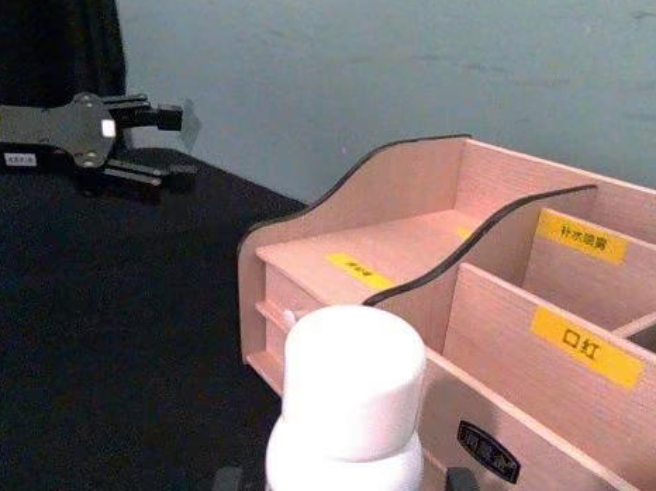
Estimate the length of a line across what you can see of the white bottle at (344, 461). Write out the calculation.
Actual span ≈ 4.1 cm
Edges: (266, 460), (423, 464)
Span in the image = √((423 - 266)² + (464 - 460)²) = 157 px
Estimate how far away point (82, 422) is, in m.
0.319
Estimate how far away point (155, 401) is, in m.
0.339
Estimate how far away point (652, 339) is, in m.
0.247
